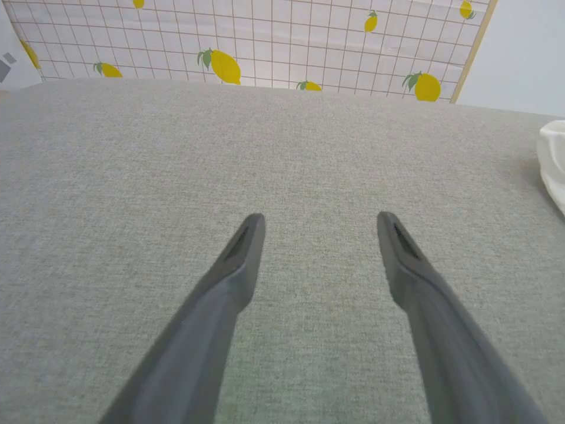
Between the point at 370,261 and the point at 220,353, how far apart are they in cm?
11.1

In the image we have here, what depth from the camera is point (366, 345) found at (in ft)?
0.43

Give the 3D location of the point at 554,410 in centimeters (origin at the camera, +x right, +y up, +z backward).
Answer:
(11.9, -8.8, -11.2)

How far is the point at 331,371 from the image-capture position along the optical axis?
12.6cm

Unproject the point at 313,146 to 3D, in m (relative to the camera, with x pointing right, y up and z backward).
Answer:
(0.027, 0.057, -0.244)

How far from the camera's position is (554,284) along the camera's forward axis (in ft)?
0.49

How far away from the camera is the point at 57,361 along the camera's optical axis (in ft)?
0.42

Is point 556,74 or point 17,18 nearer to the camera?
point 17,18

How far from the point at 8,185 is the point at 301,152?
210mm

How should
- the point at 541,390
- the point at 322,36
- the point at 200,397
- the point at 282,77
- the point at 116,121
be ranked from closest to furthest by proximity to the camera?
1. the point at 200,397
2. the point at 541,390
3. the point at 116,121
4. the point at 322,36
5. the point at 282,77

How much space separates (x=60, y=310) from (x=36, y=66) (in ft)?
3.51

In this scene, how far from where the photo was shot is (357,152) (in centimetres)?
24.0

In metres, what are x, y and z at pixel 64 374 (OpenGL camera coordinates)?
(-0.090, -0.067, -0.126)

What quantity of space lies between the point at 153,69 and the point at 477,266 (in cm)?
95.5

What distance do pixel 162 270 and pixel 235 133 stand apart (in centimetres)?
14.2

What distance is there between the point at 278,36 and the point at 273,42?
0.065 feet

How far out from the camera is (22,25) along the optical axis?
0.79 m

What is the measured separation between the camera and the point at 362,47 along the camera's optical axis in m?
0.74

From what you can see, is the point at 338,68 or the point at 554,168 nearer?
the point at 554,168

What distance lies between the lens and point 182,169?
0.718ft

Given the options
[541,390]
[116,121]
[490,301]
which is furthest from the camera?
[116,121]

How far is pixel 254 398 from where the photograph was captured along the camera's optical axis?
0.393 feet
